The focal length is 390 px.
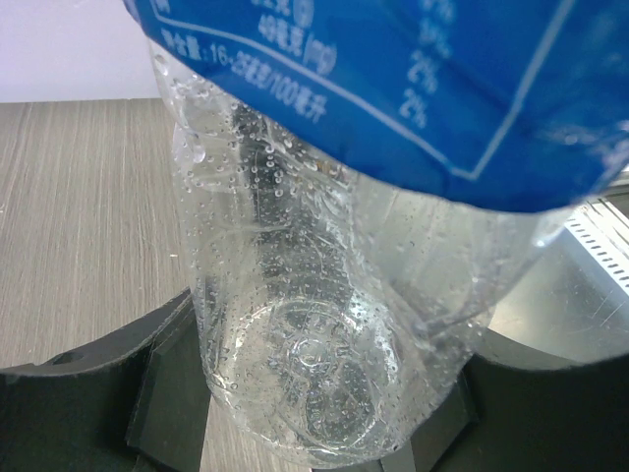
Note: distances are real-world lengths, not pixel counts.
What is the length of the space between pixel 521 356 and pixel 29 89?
793mm

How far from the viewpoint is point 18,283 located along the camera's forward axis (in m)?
0.406

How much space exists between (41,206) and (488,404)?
0.561m

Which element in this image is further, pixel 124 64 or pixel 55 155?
pixel 124 64

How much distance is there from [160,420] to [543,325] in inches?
19.59

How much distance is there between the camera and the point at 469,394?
73 millimetres

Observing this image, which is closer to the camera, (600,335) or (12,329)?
(12,329)

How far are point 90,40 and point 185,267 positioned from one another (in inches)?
16.82

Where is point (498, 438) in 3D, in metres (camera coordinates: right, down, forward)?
(0.031, 0.034, 0.065)

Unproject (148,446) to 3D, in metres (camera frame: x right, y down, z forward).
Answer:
(-0.034, 0.043, 0.079)

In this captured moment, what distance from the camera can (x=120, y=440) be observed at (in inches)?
2.76

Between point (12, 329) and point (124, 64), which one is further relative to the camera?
point (124, 64)

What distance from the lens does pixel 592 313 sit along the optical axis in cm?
48.9

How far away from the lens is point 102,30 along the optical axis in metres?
0.595

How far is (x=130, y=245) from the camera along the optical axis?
0.459m

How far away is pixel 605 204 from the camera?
0.652 metres

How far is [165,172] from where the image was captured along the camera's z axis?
551 mm

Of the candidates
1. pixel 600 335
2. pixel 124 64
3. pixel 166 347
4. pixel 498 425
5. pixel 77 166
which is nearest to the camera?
pixel 498 425

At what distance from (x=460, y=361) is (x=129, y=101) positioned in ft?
2.376

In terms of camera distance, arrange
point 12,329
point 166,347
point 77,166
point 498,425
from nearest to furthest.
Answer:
point 498,425 → point 166,347 → point 12,329 → point 77,166

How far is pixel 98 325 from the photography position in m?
0.388

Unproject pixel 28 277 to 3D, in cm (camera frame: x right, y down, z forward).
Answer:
(-31.0, 4.3, 41.2)

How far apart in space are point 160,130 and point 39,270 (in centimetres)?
29.2
